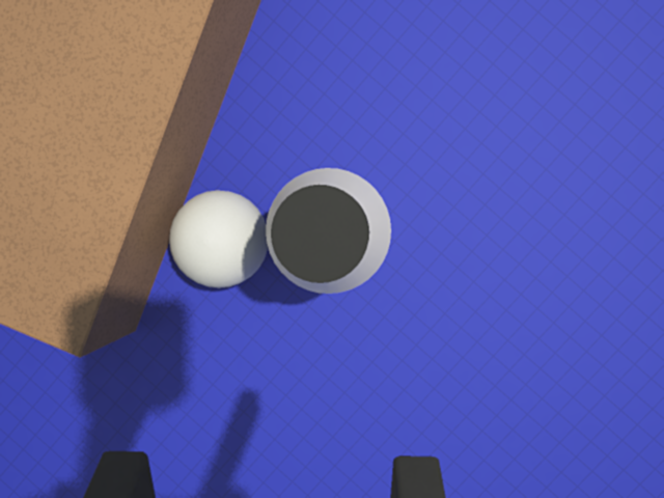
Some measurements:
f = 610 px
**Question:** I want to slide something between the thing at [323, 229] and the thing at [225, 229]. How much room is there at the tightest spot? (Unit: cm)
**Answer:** 1

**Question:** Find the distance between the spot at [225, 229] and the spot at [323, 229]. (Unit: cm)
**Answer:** 8

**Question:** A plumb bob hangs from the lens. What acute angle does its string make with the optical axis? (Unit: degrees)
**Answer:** 5

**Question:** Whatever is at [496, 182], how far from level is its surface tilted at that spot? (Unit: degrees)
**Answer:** 0

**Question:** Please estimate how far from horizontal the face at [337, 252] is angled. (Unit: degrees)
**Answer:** 0

